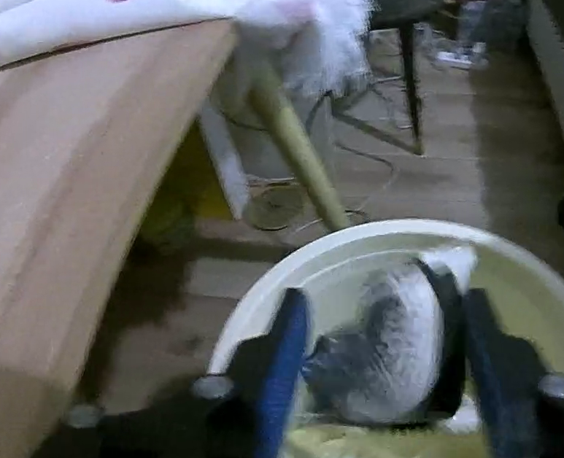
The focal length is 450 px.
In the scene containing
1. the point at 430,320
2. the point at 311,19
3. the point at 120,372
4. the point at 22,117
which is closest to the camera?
the point at 430,320

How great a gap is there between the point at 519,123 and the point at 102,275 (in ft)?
4.237

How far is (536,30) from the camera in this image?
1122mm

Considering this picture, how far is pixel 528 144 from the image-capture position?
3.588ft

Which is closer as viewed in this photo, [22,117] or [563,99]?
[22,117]

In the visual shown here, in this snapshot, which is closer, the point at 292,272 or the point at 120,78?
the point at 120,78

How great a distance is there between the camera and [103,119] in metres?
0.190

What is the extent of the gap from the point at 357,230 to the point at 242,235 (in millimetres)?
796

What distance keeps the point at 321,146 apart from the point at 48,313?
943 millimetres

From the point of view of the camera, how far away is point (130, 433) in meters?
0.076

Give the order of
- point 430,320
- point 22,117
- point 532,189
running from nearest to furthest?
point 430,320
point 22,117
point 532,189

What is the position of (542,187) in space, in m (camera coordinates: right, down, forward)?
(0.655, -0.097, 0.996)

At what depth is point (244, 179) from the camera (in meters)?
1.119

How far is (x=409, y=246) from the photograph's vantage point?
0.296m

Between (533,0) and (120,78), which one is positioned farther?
(533,0)

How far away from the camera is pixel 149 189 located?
172 mm

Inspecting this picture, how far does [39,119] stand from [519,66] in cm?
154.5

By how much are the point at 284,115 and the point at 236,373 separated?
50.1 centimetres

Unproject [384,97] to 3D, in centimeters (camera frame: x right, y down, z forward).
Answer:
(31.0, -40.5, 131.0)

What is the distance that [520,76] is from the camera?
1.283 m

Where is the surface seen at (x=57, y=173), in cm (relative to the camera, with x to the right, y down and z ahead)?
(-9.7, -2.1, 17.3)

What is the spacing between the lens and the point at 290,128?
58.1cm

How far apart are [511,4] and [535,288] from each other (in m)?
1.420
